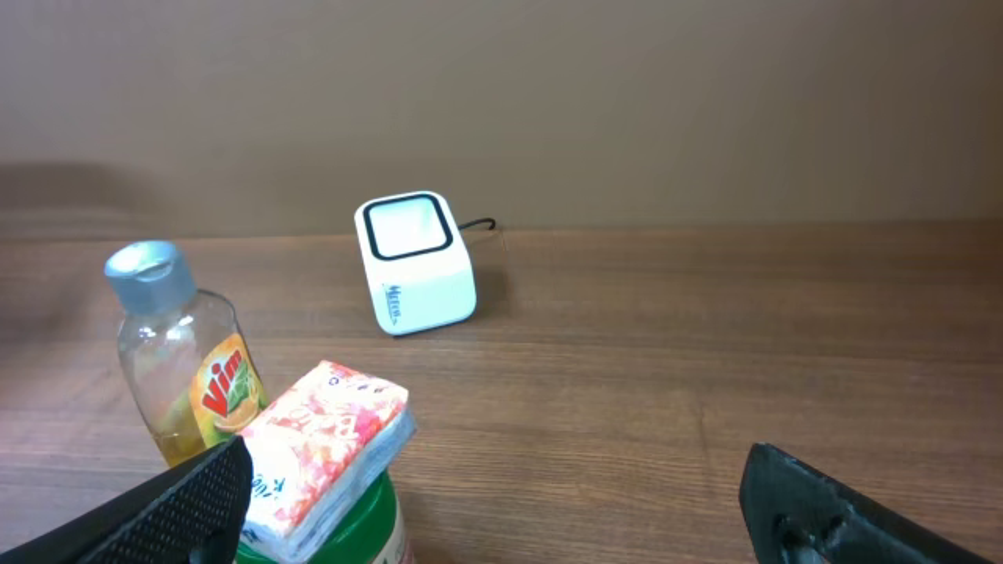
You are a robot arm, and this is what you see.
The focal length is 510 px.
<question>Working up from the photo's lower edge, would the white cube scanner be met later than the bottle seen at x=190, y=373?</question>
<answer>yes</answer>
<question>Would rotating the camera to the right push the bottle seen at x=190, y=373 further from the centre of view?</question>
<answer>yes</answer>
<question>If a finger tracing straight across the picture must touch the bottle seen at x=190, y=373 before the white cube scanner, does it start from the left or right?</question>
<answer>left</answer>
